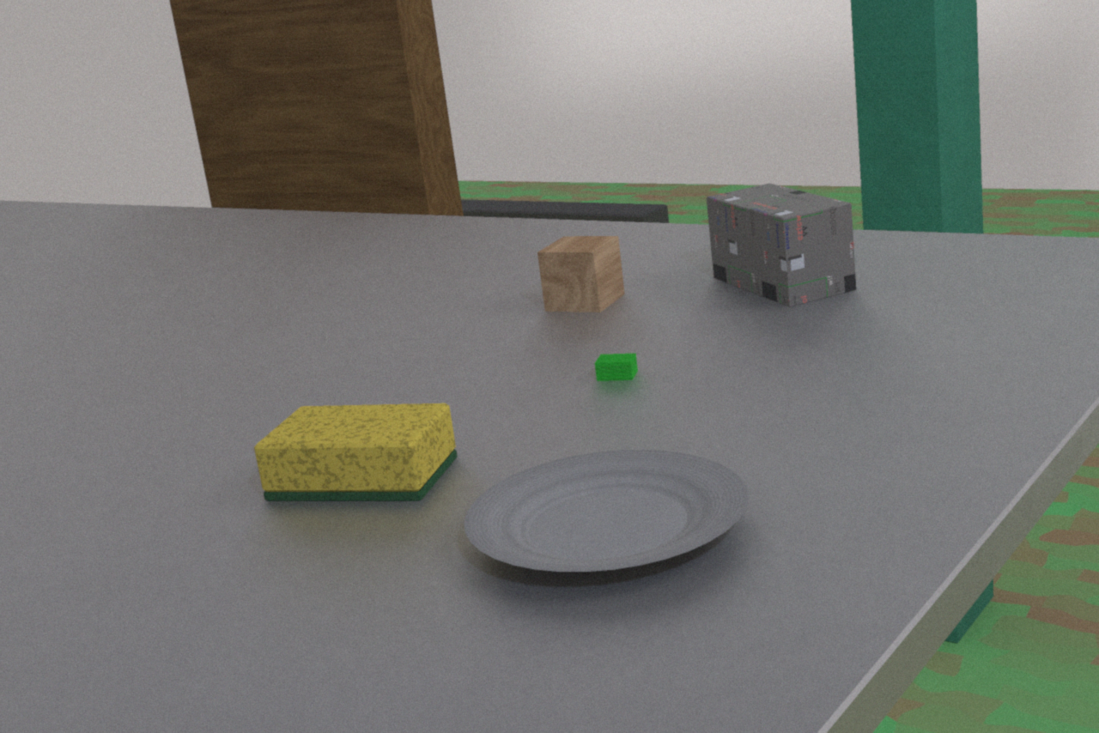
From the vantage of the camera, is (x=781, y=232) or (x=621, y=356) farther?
(x=781, y=232)

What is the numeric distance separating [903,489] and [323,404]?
1.476 feet

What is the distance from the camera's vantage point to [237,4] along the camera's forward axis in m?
2.24

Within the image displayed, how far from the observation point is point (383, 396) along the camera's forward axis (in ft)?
3.42

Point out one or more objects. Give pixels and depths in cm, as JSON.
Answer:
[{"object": "block", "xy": [616, 366], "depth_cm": 100.6}, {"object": "box", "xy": [782, 243], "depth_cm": 111.0}]

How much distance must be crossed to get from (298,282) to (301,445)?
57.8cm

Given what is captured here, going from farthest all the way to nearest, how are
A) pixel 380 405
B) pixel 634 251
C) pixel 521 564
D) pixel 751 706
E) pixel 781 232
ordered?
pixel 634 251
pixel 781 232
pixel 380 405
pixel 521 564
pixel 751 706

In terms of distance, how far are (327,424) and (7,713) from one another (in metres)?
0.28

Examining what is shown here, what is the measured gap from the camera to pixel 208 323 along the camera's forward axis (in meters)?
1.30

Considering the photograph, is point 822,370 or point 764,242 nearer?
point 822,370

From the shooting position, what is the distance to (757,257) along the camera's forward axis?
45.37 inches

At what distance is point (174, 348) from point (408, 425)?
1.471 feet

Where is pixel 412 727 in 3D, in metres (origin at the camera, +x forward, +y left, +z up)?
(0.612, 0.060, -0.157)

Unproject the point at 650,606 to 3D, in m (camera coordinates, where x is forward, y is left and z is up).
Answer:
(0.688, -0.049, -0.117)

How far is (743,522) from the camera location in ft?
2.51

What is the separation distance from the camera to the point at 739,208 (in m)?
1.16

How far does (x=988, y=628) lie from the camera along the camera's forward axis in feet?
7.92

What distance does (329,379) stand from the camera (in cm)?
109.6
